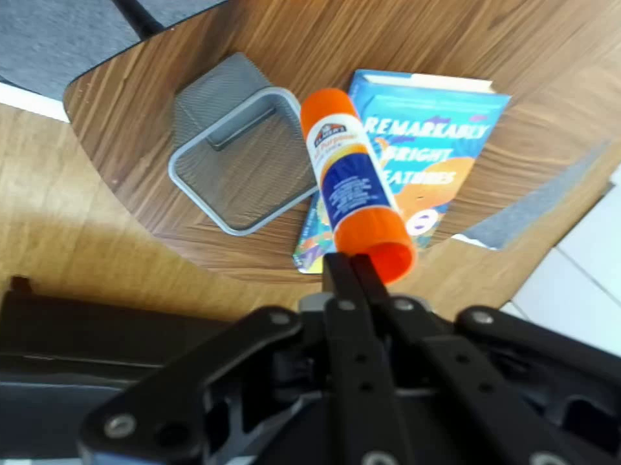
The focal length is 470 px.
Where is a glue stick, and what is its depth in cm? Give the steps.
Pixel: (352, 175)
Endpoints: (322, 201), (379, 176)
Apparent size = √((379 - 322)² + (201 - 176)²) = 62 px
Real size ≈ 2.4 cm
Depth = focal length · real size / apparent size = 470 · 2.4 / 62 = 18.2 cm
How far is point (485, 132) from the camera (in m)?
0.485
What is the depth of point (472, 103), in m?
0.457
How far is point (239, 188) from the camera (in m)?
0.475
